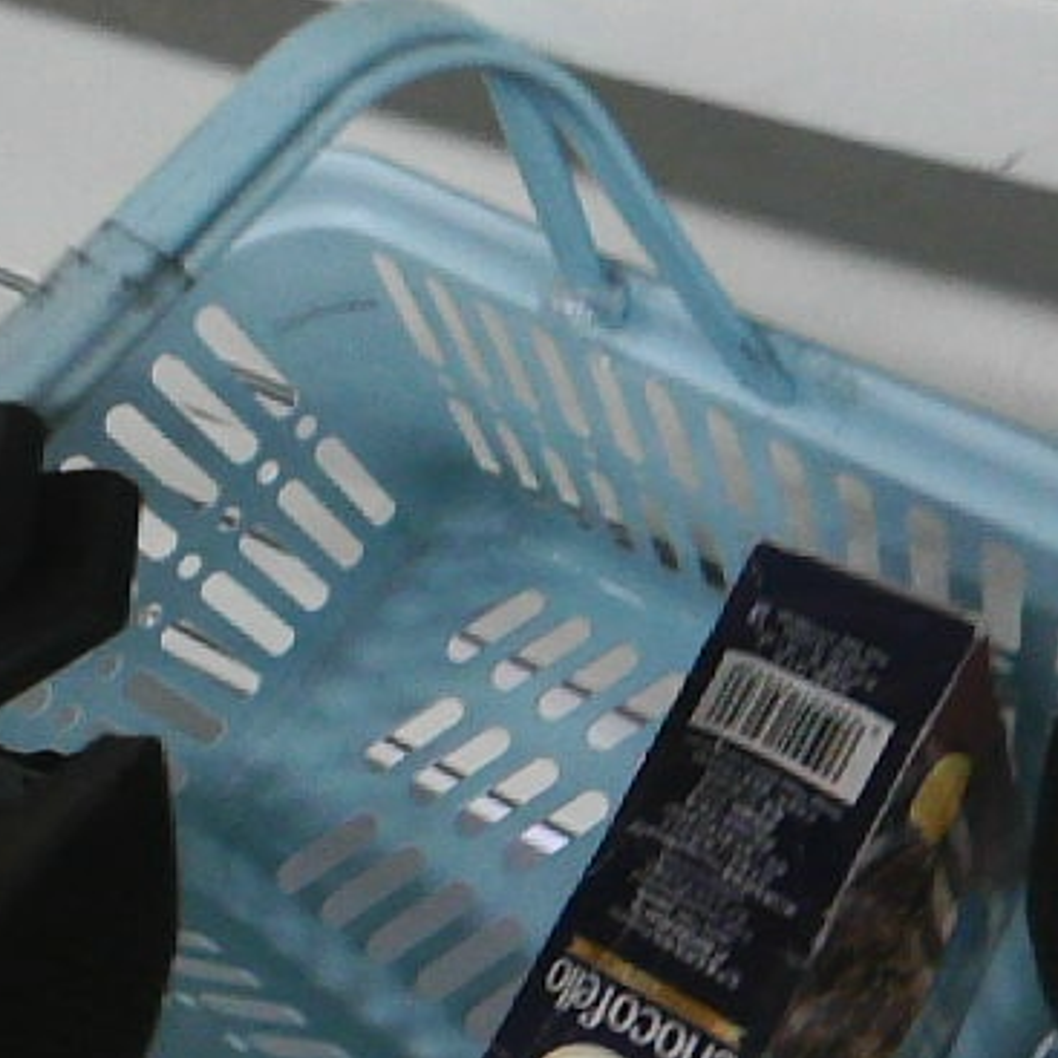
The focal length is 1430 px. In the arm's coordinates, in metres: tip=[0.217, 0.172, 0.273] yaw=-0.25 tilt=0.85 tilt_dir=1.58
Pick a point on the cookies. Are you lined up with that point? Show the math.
Cookies: pixel (788, 843)
Going straight down, the gripper lands at: (791, 981)
Gap right in the image ≈ 0.001 m
Gap up in the image ≈ 0.020 m
Image right, in the arm's axes = (cos(yaw), sin(yaw)) = (cos(-0.25), sin(-0.25)) = (0.969, -0.247)
Image up, in the arm's axes = (-sin(yaw), cos(yaw)) = (0.247, 0.969)
Move = gap right × image right + gap up × image up = 0.001 × (0.969, -0.247) + 0.020 × (0.247, 0.969) = (0.006, 0.019) m
Target = tip + move = (0.217, 0.172) + (0.006, 0.019) = (0.223, 0.191) m
Length of the move = √(0.006² + 0.019²) = 0.01992 m
Lined up (within 0.02 m)? 0.01992 < 0.02, so yes
